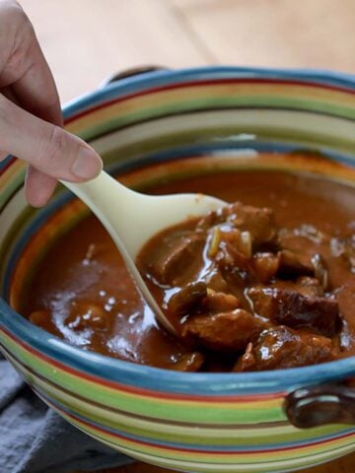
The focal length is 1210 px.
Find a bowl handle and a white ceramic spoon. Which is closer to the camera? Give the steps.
Bowl handle: at (129, 74), depth ≈ 88.6 cm
White ceramic spoon: at (139, 219), depth ≈ 74.8 cm
Comparison: 74.8 < 88.6
Closer to the camera: white ceramic spoon
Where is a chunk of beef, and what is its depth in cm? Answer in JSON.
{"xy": [285, 350], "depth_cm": 64.4}
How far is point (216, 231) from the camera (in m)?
0.748
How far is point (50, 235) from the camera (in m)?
0.811
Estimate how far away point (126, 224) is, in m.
0.740
